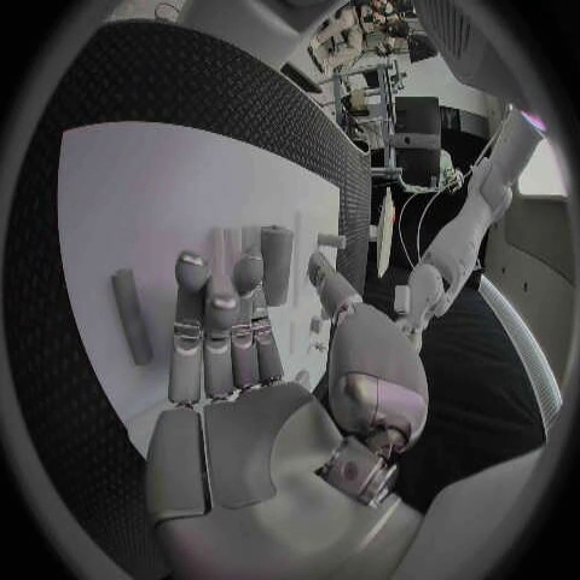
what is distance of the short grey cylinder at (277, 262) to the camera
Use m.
0.147 m.
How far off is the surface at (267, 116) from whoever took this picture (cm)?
13.9 cm.
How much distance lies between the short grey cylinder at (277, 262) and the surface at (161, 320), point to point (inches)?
4.1 in.
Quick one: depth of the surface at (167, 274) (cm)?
9.8 cm.
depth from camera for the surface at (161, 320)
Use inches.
3.9 in.
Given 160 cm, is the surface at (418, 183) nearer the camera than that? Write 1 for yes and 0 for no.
1
